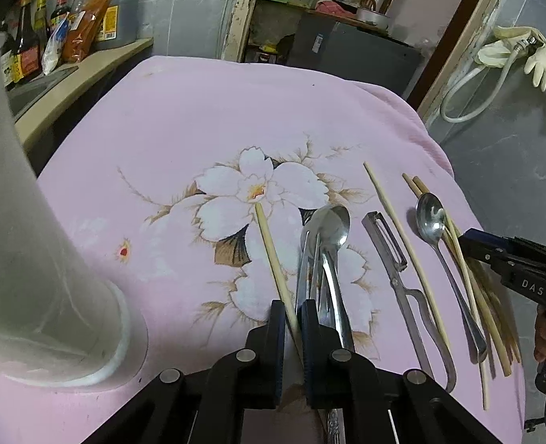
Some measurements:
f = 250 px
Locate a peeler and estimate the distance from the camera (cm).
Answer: (x=398, y=271), 16.1 cm
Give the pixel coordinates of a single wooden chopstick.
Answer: (x=270, y=247)
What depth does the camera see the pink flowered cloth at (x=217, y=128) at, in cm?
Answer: 21.6 cm.
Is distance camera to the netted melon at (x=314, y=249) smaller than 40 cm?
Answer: I can't answer that: there isn't a netted melon in the photo.
